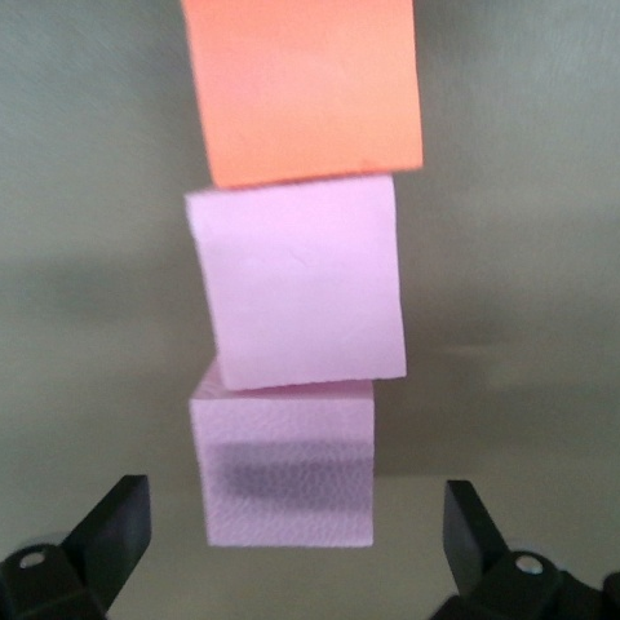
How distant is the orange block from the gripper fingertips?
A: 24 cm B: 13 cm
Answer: B
